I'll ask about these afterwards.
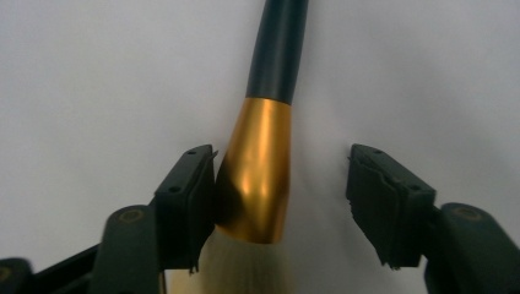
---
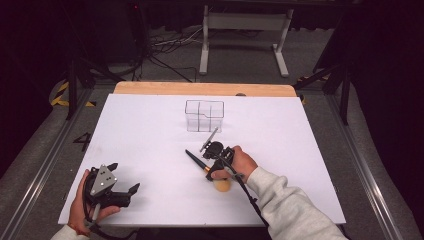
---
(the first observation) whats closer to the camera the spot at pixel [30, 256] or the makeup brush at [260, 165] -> The makeup brush at [260, 165].
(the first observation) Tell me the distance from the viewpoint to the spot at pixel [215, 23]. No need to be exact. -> 4 inches.
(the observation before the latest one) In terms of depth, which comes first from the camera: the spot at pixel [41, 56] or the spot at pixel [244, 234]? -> The spot at pixel [244, 234].
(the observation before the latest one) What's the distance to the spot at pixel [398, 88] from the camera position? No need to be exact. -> 4 inches.
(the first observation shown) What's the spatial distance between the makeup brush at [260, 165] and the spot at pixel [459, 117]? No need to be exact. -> 3 inches.
